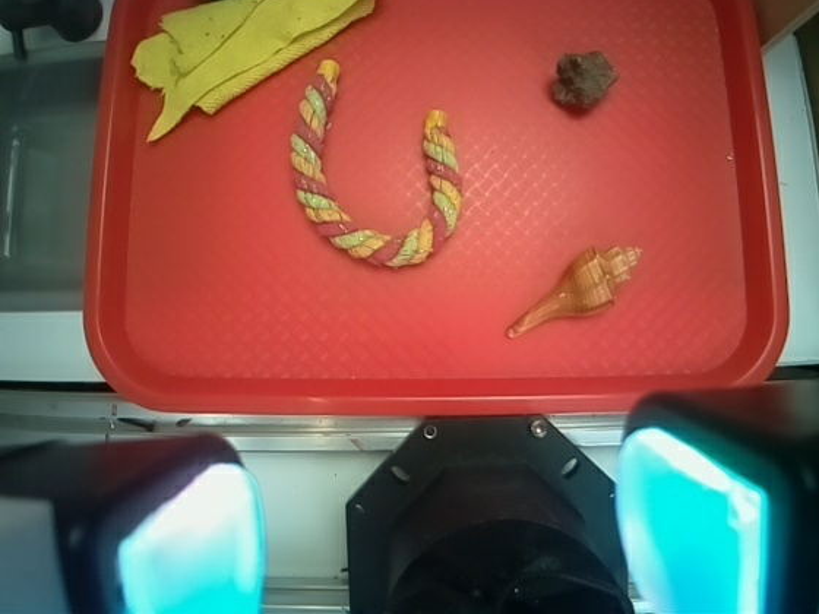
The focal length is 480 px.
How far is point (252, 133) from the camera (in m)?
0.28
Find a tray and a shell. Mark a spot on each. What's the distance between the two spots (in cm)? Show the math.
Tray: at (440, 386), depth ≈ 27.0 cm
Shell: at (581, 288), depth ≈ 26.0 cm
Offset across the image ≈ 9.4 cm
Depth offset = 27.0 − 26.0 = 1.0 cm
Distance = √(offset across the image² + depth offset²) = √(9.4² + 1.0²) = 9.5 cm
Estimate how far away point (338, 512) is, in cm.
27.2
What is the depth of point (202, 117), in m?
0.28
